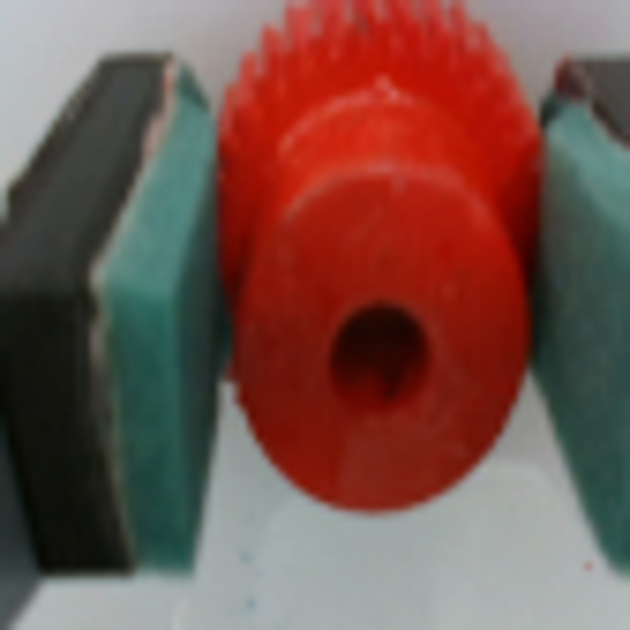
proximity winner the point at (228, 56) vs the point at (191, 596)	point at (228, 56)
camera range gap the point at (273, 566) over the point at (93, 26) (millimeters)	67
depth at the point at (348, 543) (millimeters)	253
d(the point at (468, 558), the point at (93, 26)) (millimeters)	288
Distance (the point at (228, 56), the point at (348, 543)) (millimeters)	216
